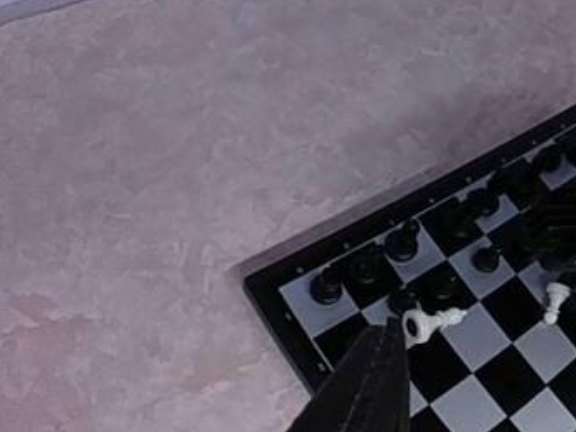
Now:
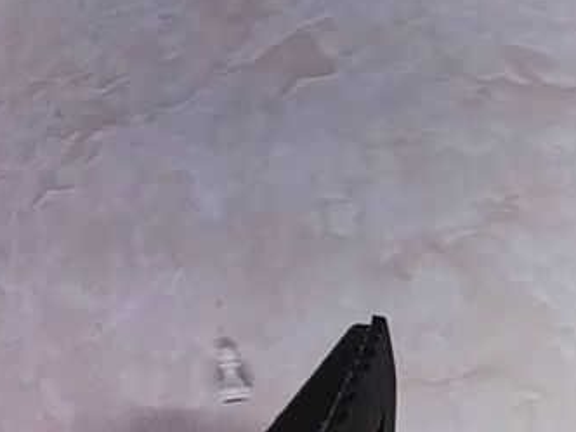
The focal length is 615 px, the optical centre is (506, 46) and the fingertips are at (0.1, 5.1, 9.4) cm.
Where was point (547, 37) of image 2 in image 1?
[43, 279]
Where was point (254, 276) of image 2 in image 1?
out of view
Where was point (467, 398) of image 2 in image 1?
out of view
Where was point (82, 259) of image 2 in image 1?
out of view
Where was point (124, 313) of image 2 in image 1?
out of view
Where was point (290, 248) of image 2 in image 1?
out of view
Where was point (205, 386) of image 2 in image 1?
out of view
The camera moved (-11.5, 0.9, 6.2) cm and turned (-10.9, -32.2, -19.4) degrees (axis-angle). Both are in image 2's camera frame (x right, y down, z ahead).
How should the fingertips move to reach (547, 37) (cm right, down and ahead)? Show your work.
Match in image 1: (43, 279)
Lens distortion: too large to triangulate
Depth by eye ~ 30.2 cm
Right of the camera = (x - centre x) * depth / focal length = (547 - 506) * 30.2 / 615 = 2.0 cm
Down from the camera = (y - centre y) * depth / focal length = (37 - 46) * 30.2 / 615 = -0.4 cm
From the fingertips = (right, down, depth) - fingertips = (2.0, -0.4, 30.2) - (0.1, 5.1, 9.4) = (1.9, -5.5, 20.8) cm
Would closing now pinch that exact spot? no
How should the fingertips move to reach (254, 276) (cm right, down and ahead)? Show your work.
Match in image 1: out of view, so can't triangulate
Depth by eye ~ 24.2 cm
Right of the camera ~ -11.1 cm
Down from the camera ~ 10.1 cm
From the fingertips = (right, down, depth) - fingertips = (-11.1, 10.1, 24.2) - (0.1, 5.1, 9.4) = (-11.2, 5.0, 14.8) cm
Would closing now pinch that exact spot? no
